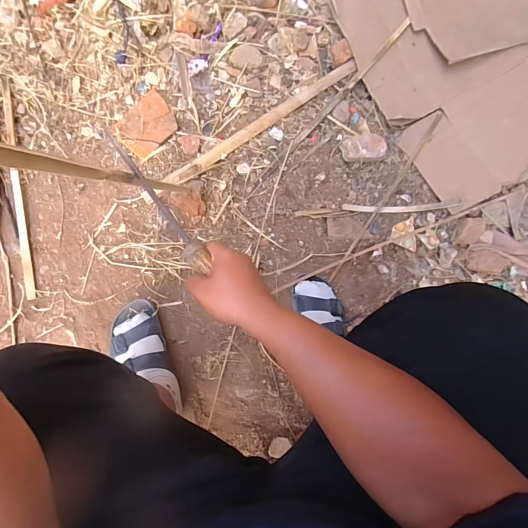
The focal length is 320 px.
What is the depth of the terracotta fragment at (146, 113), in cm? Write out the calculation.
Edge pixels: (121, 140), (163, 98)
Actual span: about 14.8 cm
Apparent span = sqrt((163 - 121)^2 + (140 - 98)^2) = 59 px
Distance from the camera = focal length * actual span / apparent span = 320 * 14.8 / 59 = 80.3 cm
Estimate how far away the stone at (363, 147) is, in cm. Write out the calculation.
Edge pixels: (339, 150), (387, 144)
Actual span: about 11.8 cm
Apparent span = sqrt((387 - 339)^2 + (150 - 144)^2) = 48 px
Distance from the camera = focal length * actual span / apparent span = 320 * 11.8 / 48 = 78.7 cm
